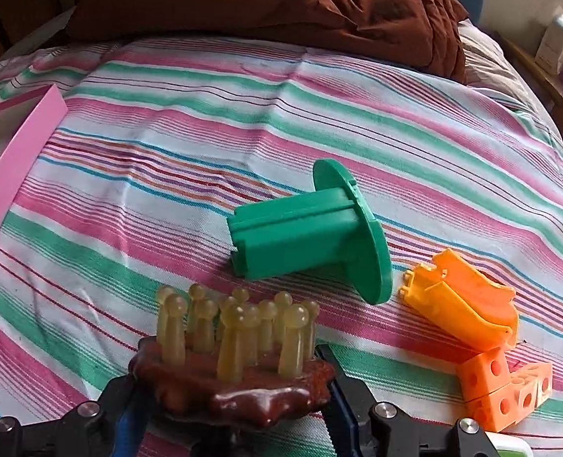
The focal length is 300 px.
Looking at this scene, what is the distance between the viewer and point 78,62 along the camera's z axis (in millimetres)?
255

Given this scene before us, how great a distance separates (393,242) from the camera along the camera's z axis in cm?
15.3

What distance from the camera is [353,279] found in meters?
0.128

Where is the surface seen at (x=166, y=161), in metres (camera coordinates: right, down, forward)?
(-0.066, -0.041, 0.165)

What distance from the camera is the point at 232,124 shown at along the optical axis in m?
0.188

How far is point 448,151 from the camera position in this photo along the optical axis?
203 millimetres

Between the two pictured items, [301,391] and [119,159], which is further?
[119,159]

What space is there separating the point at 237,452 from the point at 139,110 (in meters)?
0.217

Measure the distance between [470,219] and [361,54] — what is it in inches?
7.72

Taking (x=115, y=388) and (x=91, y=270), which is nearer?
(x=115, y=388)

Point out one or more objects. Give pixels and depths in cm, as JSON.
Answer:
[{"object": "striped bedsheet", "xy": [189, 124], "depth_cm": 18.5}, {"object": "green flanged spool", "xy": [312, 237], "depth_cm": 11.3}, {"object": "dark brown massager", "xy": [238, 386], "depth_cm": 6.5}]

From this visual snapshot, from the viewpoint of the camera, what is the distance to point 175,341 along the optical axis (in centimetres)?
7.7

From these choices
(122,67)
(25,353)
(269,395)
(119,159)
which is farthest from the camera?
(122,67)

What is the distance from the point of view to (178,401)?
0.208 ft

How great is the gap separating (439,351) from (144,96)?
254 millimetres

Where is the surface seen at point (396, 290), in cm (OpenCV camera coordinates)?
(5.6, 2.8, 13.7)

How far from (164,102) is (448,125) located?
0.750 feet

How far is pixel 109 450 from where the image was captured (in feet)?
0.163
